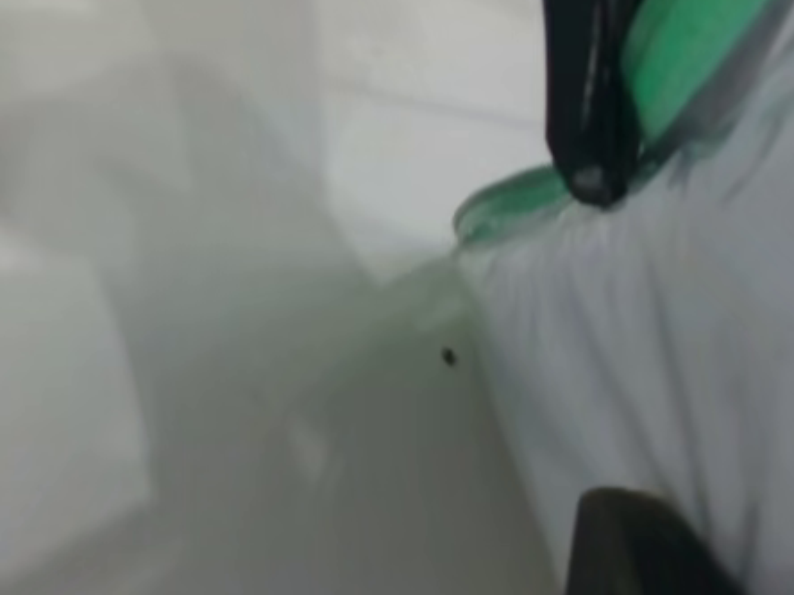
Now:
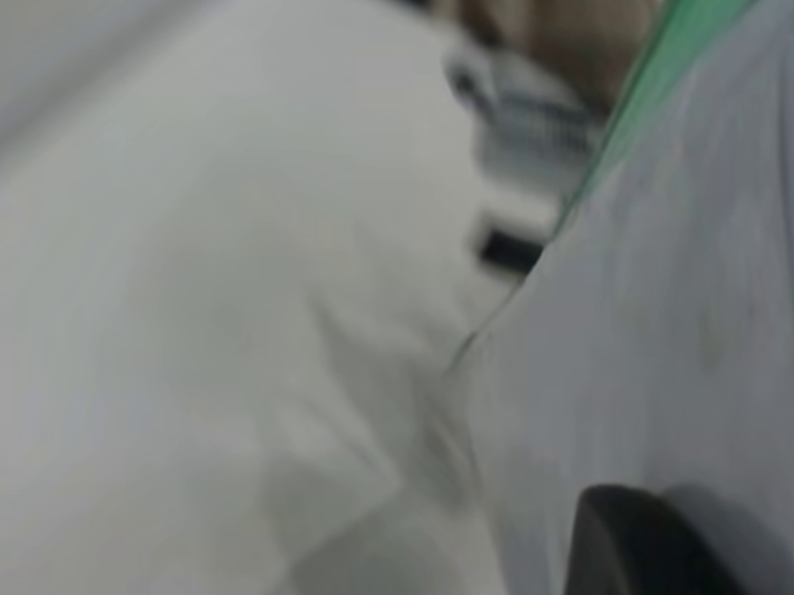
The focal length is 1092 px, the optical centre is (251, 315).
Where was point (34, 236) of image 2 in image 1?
out of view
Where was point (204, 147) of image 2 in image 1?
out of view
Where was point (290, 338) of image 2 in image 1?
out of view
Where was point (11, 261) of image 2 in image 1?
out of view
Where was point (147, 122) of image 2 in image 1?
out of view
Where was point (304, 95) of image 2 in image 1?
out of view
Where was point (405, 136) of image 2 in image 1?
out of view
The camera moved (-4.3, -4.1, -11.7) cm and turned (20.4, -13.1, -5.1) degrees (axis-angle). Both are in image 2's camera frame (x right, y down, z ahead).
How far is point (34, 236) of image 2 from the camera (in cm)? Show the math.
In image 1: out of view, so can't triangulate
Depth by eye ≈ 47.9 cm
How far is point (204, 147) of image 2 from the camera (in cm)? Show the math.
In image 1: out of view, so can't triangulate
Depth by eye ≈ 58.3 cm
